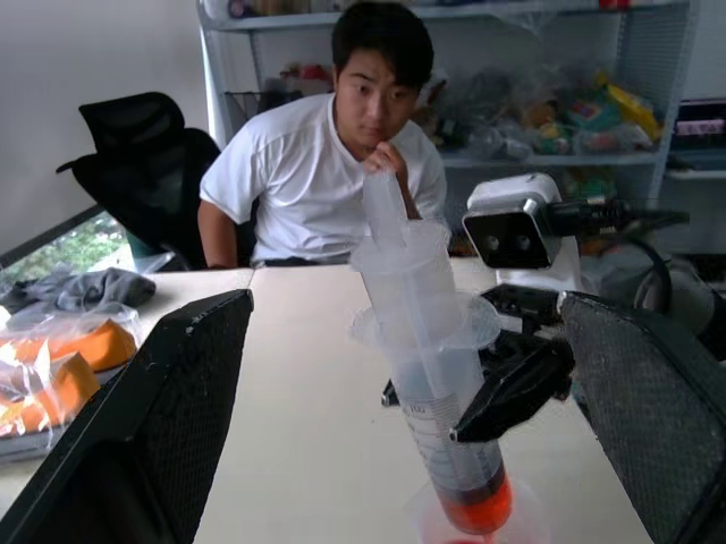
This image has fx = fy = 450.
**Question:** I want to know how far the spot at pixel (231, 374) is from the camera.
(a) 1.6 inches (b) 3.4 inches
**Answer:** b

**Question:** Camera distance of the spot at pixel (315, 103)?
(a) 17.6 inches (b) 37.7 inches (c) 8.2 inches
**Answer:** b

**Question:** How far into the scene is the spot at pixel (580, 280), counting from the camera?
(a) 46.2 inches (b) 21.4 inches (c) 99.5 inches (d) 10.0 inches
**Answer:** d

